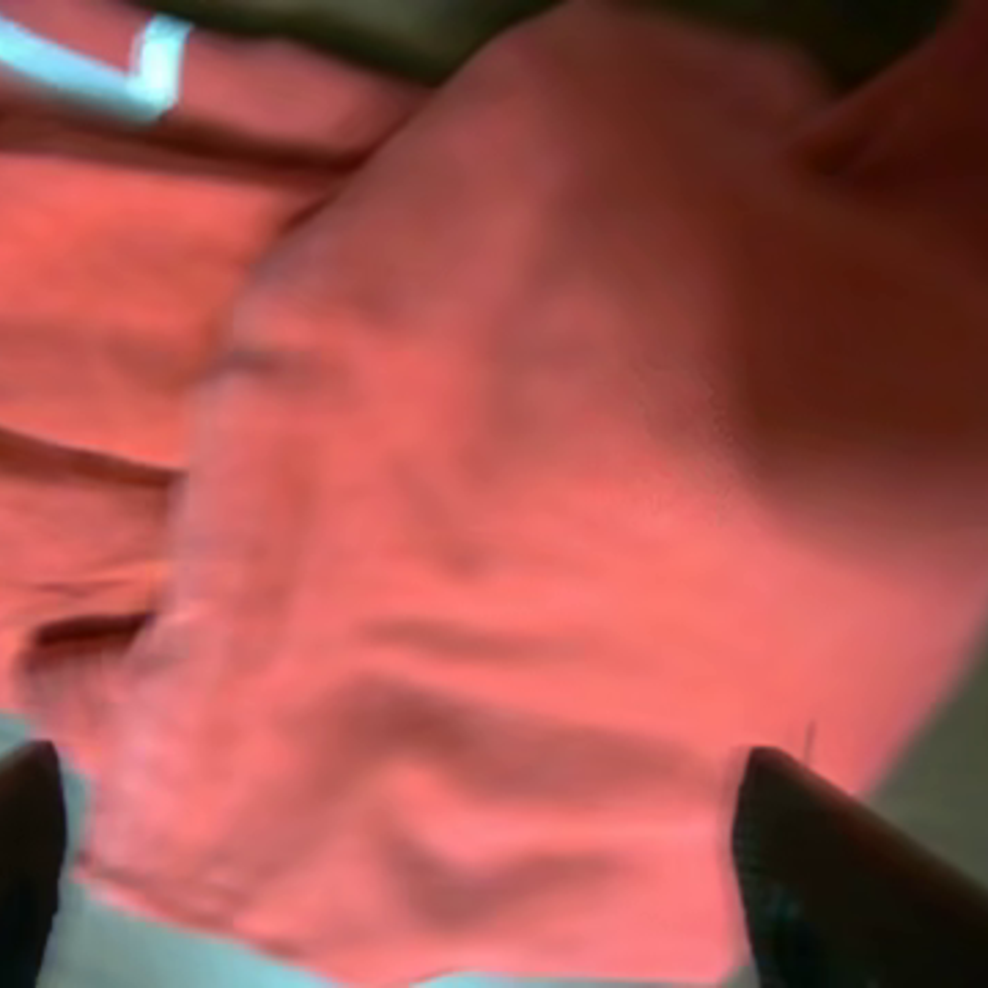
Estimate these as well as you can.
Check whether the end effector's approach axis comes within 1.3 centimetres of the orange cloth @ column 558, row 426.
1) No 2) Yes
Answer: 1
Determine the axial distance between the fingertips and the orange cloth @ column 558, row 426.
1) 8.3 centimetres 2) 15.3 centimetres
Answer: 1
